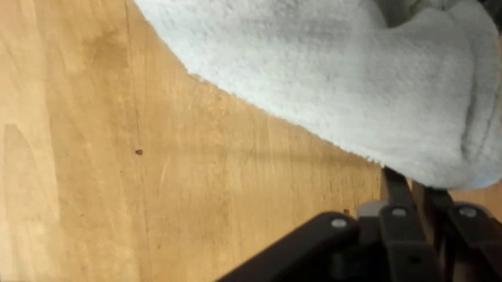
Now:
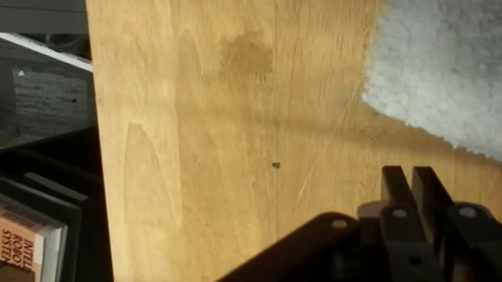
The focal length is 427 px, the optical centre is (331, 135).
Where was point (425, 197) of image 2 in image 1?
on the gripper
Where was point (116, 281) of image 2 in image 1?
[2, 279]
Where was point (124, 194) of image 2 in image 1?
[5, 193]
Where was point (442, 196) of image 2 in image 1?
on the gripper
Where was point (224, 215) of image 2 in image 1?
[97, 204]
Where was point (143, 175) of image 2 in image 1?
[21, 172]
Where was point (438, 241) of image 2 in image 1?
on the gripper
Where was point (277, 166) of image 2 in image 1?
[140, 152]
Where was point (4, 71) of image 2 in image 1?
out of view
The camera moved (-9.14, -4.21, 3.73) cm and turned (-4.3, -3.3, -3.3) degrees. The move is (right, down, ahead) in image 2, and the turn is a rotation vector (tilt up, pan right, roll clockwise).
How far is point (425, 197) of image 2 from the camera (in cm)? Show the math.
In image 1: it moves with the camera, so can't triangulate
Estimated depth ≈ 15.1 cm
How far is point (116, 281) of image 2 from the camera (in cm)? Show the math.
In image 1: (2, 279)
Lens distortion: small
Without the rotation = (2, 279) rotated by (4.3, 3.3, 3.3) degrees = (39, 222)
Disparity in x = 39 - 116 = -77 px
Pixels from centre = 39 - 331 = -292 px
Depth = (focal length × move right - pixels from centre × move ahead) / disparity = (427 × (-9.14) - (-292) × 3.73) / (-77) = (-3902.78 - (-1089.16)) / (-77) = -2813.62 / (-77) = 36.5 cm
